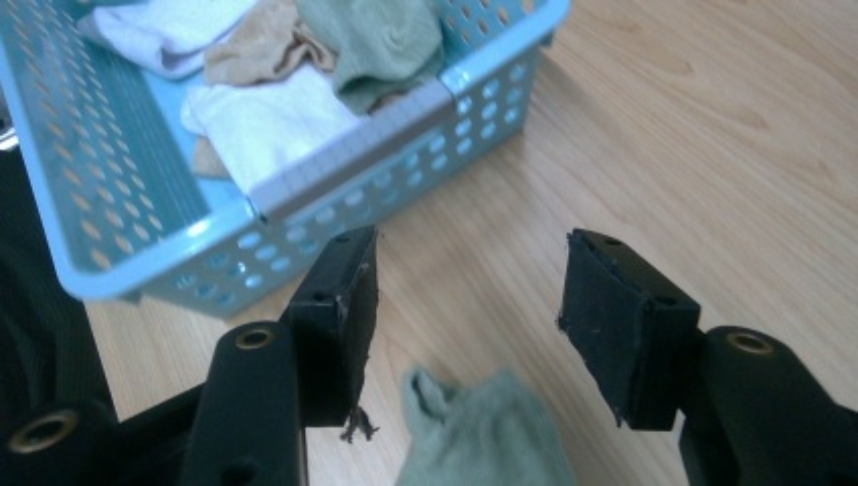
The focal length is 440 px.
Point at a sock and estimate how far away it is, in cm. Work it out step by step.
Location: (484, 432)
Edges: (407, 427), (553, 427)
Size in pixels = 553 - 407 = 146 px
Real size ~ 5.5 cm
Distance from the camera = focal length * real size / size in pixels = 440 * 5.5 / 146 = 16.6 cm
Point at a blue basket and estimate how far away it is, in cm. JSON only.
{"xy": [83, 104], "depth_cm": 23.1}
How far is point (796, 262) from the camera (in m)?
0.20
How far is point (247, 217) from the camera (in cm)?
14.6
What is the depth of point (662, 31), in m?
0.26
